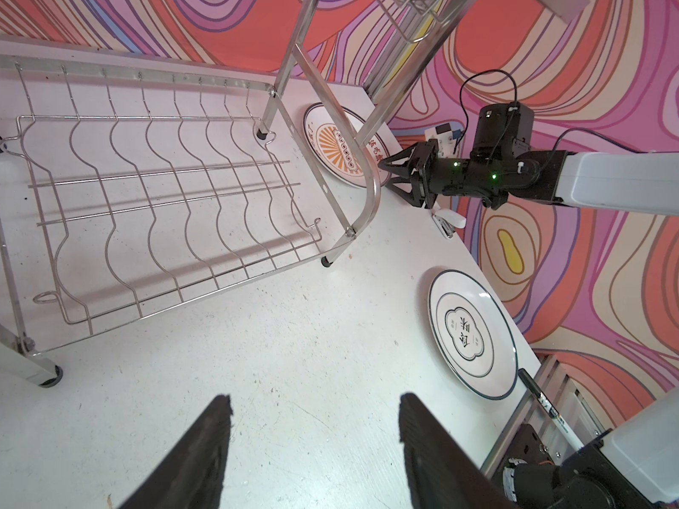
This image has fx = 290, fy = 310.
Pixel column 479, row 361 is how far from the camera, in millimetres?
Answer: 494
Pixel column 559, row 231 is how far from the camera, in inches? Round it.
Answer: 23
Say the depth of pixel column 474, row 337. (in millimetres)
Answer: 515
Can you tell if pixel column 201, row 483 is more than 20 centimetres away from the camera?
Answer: nope
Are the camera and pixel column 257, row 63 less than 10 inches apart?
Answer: nope
